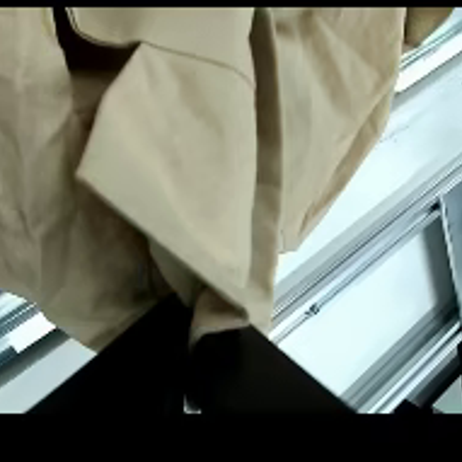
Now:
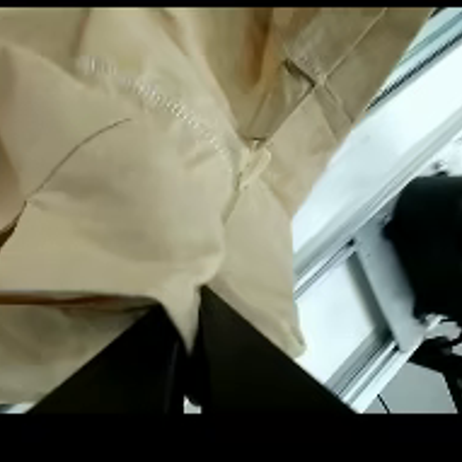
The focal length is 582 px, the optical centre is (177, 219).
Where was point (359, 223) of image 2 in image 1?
[449, 185]
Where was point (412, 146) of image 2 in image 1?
out of view
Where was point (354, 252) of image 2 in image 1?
[438, 218]
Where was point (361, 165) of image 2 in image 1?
out of view
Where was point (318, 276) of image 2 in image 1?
[395, 245]
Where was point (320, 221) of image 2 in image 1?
[409, 178]
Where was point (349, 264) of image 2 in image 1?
[428, 232]
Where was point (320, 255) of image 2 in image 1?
[402, 219]
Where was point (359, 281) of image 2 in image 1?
[434, 253]
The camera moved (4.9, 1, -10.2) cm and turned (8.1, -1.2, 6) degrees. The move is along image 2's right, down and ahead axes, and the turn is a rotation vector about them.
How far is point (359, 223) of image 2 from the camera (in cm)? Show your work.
Same point in image 1: (449, 185)
Lens distortion: small
Without the rotation = (449, 185) rotated by (-8.1, 1.2, -6) degrees = (463, 238)
Parallax in x = 463 − 359 = 104 px
Pixels from centre = 463 − 177 = 286 px
Depth = (focal length × move right − pixels from centre × move ahead) ÷ parallax = (582 × 4.9 − 286 × (-10.2)) ÷ 104 = (2851.8 − (-2917.2)) ÷ 104 = 5769 ÷ 104 = 55.5 cm
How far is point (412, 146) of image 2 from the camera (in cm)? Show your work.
Same point in image 1: out of view, so can't triangulate
Estimated depth ≈ 59.3 cm
